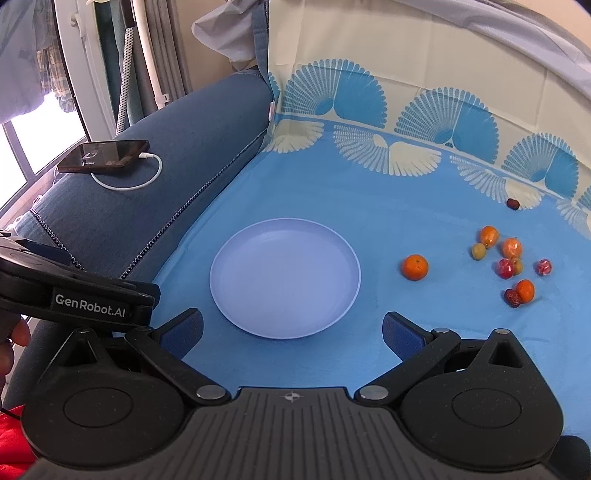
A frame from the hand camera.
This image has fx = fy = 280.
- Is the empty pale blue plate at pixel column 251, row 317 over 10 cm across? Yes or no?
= Yes.
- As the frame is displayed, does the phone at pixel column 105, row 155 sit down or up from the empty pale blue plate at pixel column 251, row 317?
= up
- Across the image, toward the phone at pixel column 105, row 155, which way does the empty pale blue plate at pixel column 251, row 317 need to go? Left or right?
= left
